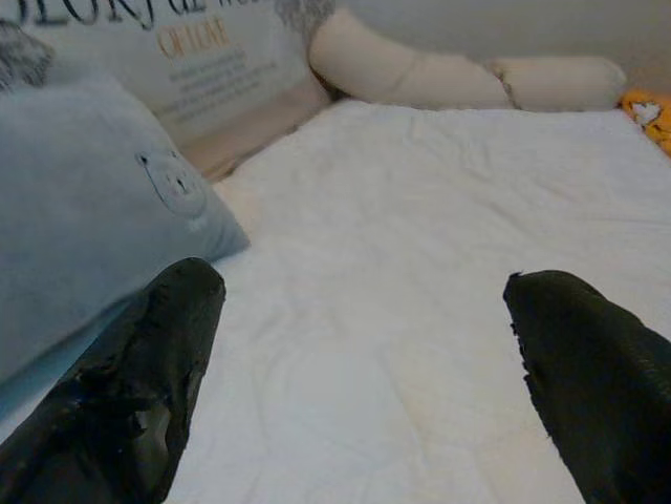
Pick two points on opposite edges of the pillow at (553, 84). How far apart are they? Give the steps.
Physical span ≈ 27.0 cm
Endpoints: (504, 84), (624, 84)
Span in the image = 624 − 504 = 120 px
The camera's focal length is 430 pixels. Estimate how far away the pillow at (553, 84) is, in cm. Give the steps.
Depth = focal length × physical span ÷ span in the image = 430 × 27.0 ÷ 120 = 96.8 cm
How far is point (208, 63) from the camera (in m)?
0.752
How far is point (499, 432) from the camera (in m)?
0.314
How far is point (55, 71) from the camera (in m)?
0.517
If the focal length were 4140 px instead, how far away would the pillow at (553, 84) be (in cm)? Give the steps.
Depth = focal length × physical span ÷ span in the image = 4140 × 27.0 ÷ 120 = 931.5 cm
